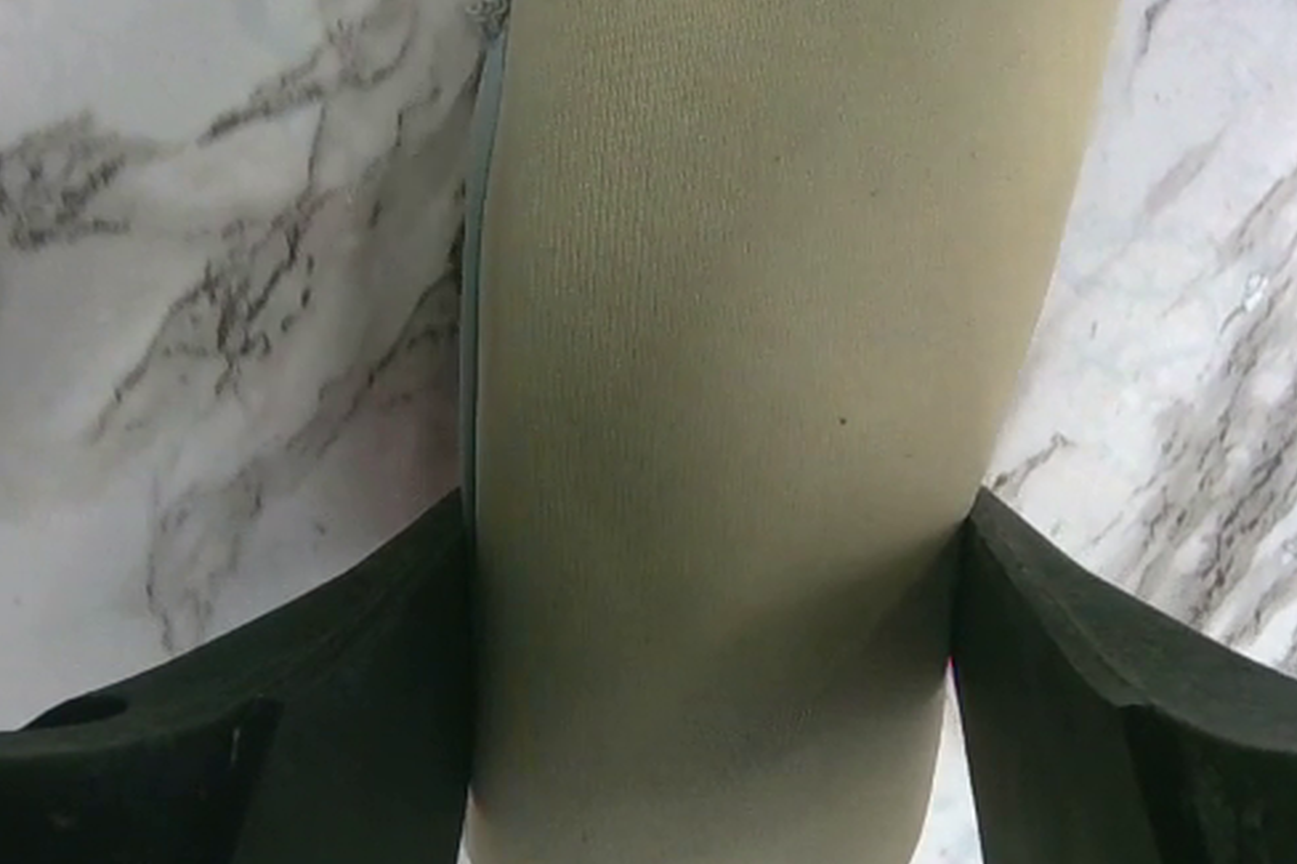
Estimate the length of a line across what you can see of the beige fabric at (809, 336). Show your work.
Actual size ≈ 6.5 cm
Edge pixels: (476, 293), (1022, 364)
Size in pixels = sqrt((1022 - 476)^2 + (364 - 293)^2) = 551 px
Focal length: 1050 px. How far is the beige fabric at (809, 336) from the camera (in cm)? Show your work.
Distance = focal length * actual size / size in pixels = 1050 * 6.5 / 551 = 12.4 cm
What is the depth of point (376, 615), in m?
0.099
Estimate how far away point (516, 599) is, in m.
0.121
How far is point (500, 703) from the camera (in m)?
0.124
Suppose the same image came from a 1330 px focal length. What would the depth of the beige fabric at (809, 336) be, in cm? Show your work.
Distance = focal length * actual size / size in pixels = 1330 * 6.5 / 551 = 15.7 cm
